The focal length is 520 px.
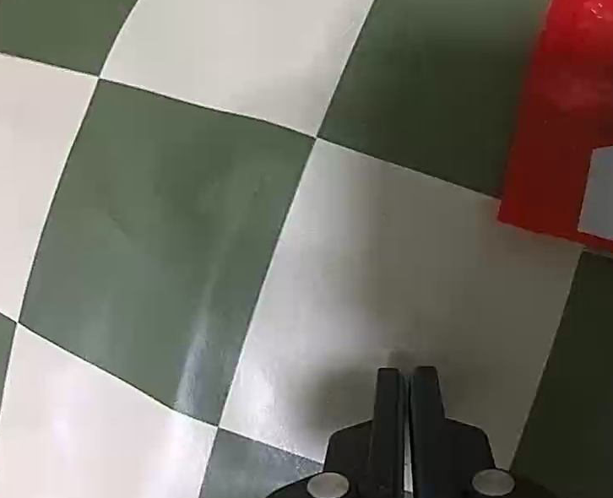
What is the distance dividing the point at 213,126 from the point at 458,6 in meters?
0.080

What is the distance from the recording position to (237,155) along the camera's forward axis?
0.143m

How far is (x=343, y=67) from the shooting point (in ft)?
0.465

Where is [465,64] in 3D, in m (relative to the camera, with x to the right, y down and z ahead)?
(0.044, -0.053, 0.137)

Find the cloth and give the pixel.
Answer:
(311, 417)

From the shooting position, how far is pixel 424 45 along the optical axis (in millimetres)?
139

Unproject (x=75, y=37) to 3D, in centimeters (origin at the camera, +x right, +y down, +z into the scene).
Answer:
(-8.4, -7.3, 16.0)

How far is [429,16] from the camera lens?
140mm

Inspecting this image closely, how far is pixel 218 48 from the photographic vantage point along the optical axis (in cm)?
14.9

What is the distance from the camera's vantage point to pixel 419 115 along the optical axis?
0.449 feet

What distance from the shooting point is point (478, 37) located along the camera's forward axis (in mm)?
137

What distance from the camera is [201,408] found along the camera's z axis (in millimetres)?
137
